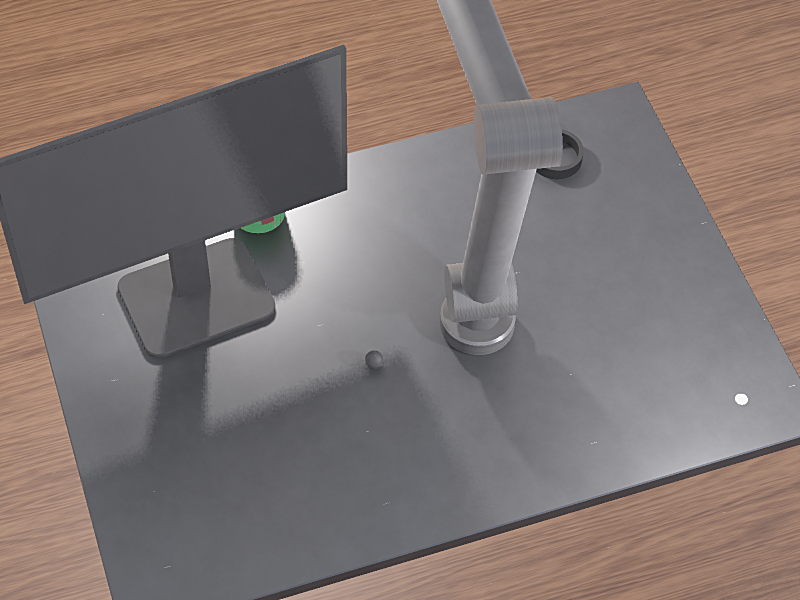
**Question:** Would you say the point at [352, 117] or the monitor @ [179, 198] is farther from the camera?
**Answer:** The point at [352, 117].

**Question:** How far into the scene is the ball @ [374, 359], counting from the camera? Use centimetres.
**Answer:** About 269cm.

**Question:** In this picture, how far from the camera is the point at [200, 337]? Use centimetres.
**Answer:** About 273cm.

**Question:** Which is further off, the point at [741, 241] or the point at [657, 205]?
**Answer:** The point at [741, 241].

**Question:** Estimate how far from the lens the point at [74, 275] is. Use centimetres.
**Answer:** About 259cm.

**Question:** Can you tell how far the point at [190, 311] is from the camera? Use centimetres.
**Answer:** About 276cm.

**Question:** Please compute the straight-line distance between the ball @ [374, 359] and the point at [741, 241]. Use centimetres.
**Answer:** About 153cm.

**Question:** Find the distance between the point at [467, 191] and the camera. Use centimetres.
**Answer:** About 292cm.

